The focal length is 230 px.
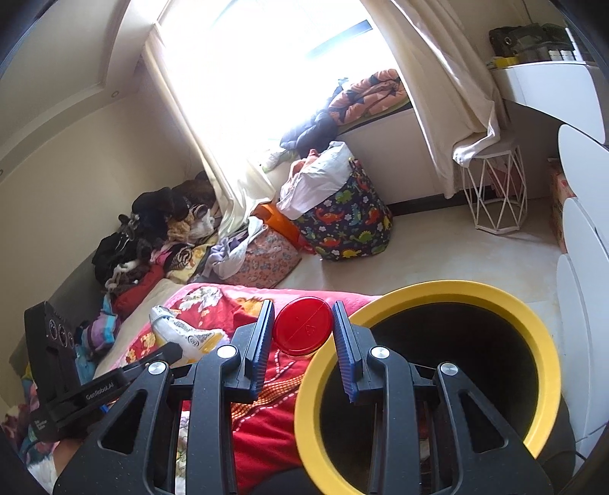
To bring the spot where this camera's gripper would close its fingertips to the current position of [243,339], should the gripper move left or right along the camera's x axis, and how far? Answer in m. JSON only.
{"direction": "left", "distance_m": 0.026}

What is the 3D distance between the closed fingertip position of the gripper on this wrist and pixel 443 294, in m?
0.20

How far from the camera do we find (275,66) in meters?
1.76

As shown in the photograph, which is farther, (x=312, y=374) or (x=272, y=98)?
(x=272, y=98)

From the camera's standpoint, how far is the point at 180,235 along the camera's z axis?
1.66 metres

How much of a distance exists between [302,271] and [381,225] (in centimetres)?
61.5

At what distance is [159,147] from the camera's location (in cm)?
221.1

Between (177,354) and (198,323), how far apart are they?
0.40m

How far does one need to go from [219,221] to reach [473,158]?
1801 millimetres

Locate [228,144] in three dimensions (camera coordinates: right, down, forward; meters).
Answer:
(-0.601, -0.857, 1.680)

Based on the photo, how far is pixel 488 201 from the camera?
37.26 inches

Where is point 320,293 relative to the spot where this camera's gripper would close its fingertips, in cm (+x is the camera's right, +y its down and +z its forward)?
(3.1, 4.4, 30.7)

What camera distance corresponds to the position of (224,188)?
68.74 inches

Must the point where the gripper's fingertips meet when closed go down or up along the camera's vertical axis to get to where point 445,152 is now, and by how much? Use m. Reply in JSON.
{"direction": "up", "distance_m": 0.506}

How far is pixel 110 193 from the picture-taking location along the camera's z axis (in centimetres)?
181.8

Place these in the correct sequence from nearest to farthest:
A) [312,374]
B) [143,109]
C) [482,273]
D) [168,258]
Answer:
1. [312,374]
2. [482,273]
3. [168,258]
4. [143,109]

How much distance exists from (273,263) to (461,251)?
1.14 meters

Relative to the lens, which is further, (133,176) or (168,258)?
(133,176)

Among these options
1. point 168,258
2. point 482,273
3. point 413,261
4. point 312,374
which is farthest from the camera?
point 168,258

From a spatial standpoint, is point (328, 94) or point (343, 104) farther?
point (328, 94)

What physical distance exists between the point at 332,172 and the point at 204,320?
890mm

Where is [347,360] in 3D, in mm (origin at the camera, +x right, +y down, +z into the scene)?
(16, 40, 78)

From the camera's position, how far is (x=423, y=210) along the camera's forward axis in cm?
132.7

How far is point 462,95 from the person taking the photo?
66.0cm

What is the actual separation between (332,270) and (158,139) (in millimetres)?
2550

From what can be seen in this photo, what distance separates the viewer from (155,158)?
2.18 meters

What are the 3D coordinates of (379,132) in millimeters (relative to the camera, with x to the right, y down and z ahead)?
(437, -676, 1166)
